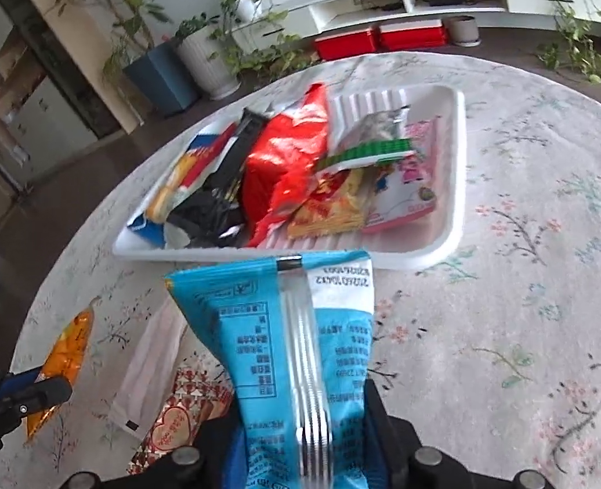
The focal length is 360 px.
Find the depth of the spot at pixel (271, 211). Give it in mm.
The depth is 208 mm.
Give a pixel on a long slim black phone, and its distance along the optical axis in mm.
I don't see the long slim black phone anywhere in the frame.
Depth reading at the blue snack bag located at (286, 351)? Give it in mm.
Estimated at 90 mm.
